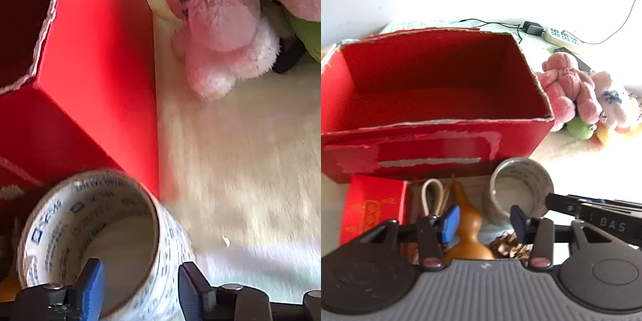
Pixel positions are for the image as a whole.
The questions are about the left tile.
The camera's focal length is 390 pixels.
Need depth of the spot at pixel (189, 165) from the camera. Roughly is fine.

Around 9 inches

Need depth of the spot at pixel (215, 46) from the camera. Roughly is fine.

Around 7 inches

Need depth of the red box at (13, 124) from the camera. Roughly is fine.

Around 6 inches

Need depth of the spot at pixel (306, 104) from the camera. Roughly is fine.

Around 9 inches

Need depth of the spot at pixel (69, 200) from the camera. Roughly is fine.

Around 7 inches

